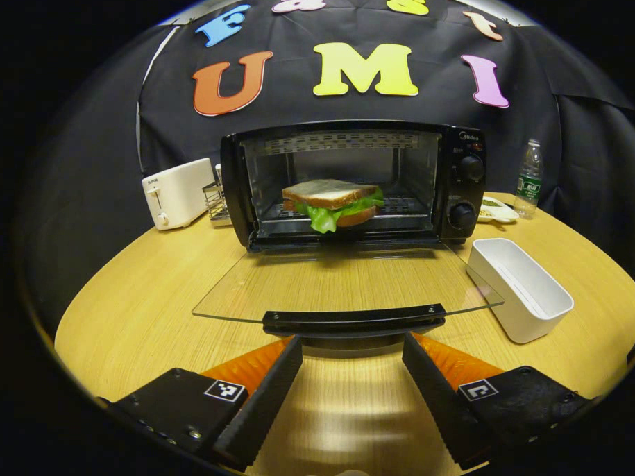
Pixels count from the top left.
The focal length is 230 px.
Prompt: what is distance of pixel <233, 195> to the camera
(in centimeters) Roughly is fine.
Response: 27

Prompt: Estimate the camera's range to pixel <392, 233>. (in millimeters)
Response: 266

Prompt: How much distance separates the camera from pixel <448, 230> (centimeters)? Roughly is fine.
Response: 25

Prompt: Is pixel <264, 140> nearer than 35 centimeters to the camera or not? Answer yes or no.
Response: Yes.

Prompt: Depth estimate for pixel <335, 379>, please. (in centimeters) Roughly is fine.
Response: 14

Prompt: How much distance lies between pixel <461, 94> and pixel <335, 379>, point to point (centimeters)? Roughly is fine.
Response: 86

